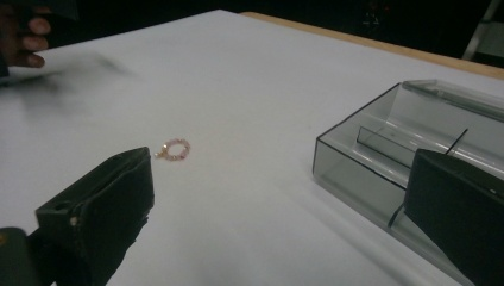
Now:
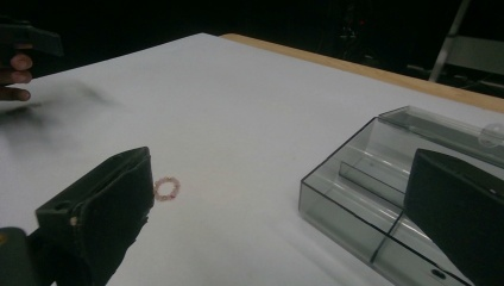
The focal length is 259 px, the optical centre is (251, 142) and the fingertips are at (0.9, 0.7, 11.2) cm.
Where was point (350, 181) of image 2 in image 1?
[370, 149]
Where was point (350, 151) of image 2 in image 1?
[371, 117]
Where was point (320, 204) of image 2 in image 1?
[337, 168]
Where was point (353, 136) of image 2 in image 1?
[376, 99]
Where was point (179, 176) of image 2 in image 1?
[189, 138]
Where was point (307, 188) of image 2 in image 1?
[323, 146]
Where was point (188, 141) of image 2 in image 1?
[200, 107]
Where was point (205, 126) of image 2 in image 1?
[218, 94]
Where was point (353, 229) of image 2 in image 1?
[372, 190]
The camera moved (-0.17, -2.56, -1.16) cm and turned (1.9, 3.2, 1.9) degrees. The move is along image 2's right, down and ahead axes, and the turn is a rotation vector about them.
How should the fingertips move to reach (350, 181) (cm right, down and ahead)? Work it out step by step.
Same point in image 1: (370, 149)
Lens distortion: small
With the camera's turn undone = (370, 149) rotated by (-1.9, -3.2, -1.9) degrees = (353, 154)
Shift in y = 154 − 181 = -27 px
Pixels from centre = 154 − 142 = 12 px
Depth = (focal length × move down − pixels from centre × move ahead) / shift = (259 × (-2.56) − 12 × (-1.16)) / (-27) = (-663.04 − (-13.92)) / (-27) = -649.12 / (-27) = 24.0 cm
Right of the camera = (x − centre x) × depth / focal length = (350 − 251) × 24.0 / 259 = 9.2 cm
Down from the camera = (y − centre y) × depth / focal length = (181 − 142) × 24.0 / 259 = 3.6 cm
Offset = (right, down, depth) − fingertips = (9.2, 3.6, 24.0) − (0.9, 0.7, 11.2) = (8.3, 2.9, 12.8) cm
If I closed now, would that point be between the fingertips? no
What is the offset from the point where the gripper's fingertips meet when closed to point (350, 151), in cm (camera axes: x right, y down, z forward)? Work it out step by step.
Same point in image 1: (371, 117)
Lens distortion: small
With the camera's turn undone = (371, 117) rotated by (-1.9, -3.2, -1.9) degrees = (353, 123)
Shift in y = 123 − 151 = -28 px
Pixels from centre = 123 − 142 = -19 px
Depth = (focal length × move down − pixels from centre × move ahead) / shift = (259 × (-2.56) − (-19) × (-1.16)) / (-28) = (-663.04 − 22.04) / (-28) = -685.08 / (-28) = 24.5 cm
Right of the camera = (x − centre x) × depth / focal length = (350 − 251) × 24.5 / 259 = 9.4 cm
Down from the camera = (y − centre y) × depth / focal length = (151 − 142) × 24.5 / 259 = 0.9 cm
Offset = (right, down, depth) − fingertips = (9.4, 0.9, 24.5) − (0.9, 0.7, 11.2) = (8.5, 0.2, 13.3) cm
If I closed now, would that point be between the fingertips? no
